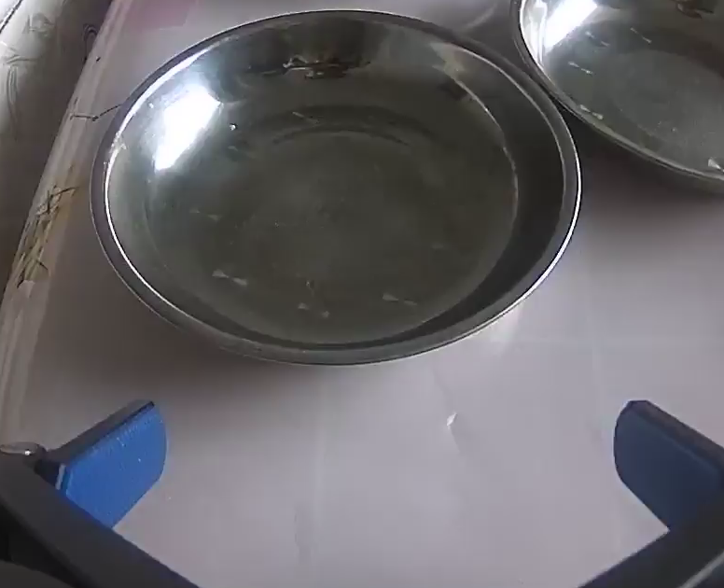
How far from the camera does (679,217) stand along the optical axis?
300mm

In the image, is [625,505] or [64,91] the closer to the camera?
[625,505]

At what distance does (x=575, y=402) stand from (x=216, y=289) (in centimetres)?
14.5

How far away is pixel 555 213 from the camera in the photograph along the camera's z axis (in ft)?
0.85

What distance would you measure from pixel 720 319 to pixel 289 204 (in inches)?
7.61

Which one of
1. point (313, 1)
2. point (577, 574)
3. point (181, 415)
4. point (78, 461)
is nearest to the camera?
point (78, 461)

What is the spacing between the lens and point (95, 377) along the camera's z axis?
0.26 m

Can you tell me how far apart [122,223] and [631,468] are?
0.684ft

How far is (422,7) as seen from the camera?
39.0cm

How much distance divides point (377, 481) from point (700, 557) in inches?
6.92

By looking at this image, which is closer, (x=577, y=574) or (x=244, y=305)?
(x=577, y=574)

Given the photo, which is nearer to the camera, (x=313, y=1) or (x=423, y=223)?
(x=423, y=223)

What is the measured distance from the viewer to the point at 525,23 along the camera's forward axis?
33.2 centimetres

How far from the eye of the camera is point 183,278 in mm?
268

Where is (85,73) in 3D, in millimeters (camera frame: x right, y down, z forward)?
(-169, -131, 385)

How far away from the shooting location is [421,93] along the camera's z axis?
32.1 centimetres

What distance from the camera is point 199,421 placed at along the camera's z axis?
24.9 cm

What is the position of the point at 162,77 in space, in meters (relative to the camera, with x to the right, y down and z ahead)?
(-0.092, -0.098, 0.299)

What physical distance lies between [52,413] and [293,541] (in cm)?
10.7

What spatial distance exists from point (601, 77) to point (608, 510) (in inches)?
9.28

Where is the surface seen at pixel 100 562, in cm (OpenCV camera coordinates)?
(-2.9, 3.0, 6.9)

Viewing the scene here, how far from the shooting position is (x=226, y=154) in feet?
1.02

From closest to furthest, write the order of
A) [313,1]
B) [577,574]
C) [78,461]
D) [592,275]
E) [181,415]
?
1. [78,461]
2. [577,574]
3. [181,415]
4. [592,275]
5. [313,1]
